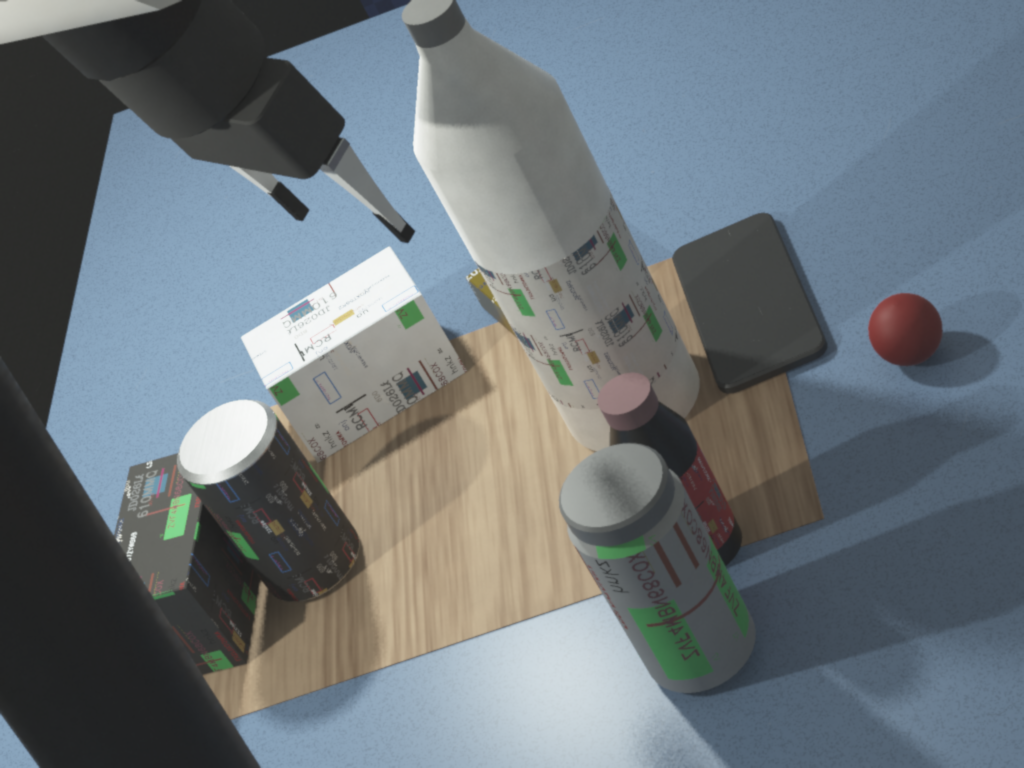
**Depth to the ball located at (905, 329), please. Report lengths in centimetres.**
About 117.6 cm

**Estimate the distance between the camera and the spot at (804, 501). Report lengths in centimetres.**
About 116.3 cm

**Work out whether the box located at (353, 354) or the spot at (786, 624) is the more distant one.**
The box located at (353, 354)

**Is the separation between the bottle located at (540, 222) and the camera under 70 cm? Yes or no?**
No

